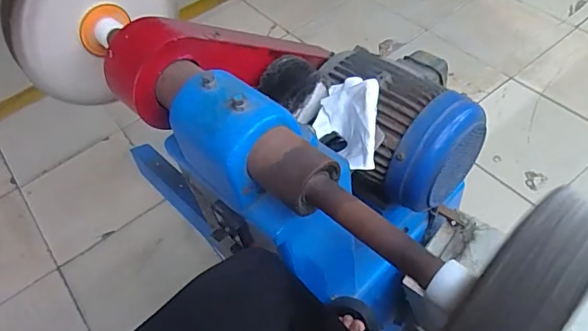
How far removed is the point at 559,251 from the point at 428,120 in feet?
1.483

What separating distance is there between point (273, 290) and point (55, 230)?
1300mm

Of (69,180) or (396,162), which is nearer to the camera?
(396,162)

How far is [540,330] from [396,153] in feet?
1.610

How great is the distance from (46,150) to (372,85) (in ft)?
4.844

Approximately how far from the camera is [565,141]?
4.978 feet

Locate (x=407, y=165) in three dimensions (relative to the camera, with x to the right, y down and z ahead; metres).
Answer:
(0.182, 0.000, 0.761)

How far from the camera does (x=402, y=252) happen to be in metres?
0.462

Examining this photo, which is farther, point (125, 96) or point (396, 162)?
point (396, 162)

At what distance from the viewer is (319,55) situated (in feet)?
3.018

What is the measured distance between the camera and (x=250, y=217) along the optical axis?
602 mm

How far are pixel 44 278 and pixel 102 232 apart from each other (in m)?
0.208

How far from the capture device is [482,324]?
302mm

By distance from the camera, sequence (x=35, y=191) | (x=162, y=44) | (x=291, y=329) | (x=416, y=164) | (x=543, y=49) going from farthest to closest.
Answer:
(x=543, y=49), (x=35, y=191), (x=416, y=164), (x=162, y=44), (x=291, y=329)

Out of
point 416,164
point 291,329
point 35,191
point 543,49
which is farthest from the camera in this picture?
point 543,49

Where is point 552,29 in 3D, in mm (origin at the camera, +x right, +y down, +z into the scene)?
(1031, -540, 1892)

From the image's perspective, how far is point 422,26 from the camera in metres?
1.997

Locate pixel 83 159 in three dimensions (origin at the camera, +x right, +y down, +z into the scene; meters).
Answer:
(-0.763, -0.021, 1.716)

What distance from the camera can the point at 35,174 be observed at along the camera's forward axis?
1694mm

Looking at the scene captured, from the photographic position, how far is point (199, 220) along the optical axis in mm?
1074

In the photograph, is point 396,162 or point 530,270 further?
point 396,162

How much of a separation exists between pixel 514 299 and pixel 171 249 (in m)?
1.278

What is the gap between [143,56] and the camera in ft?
2.021
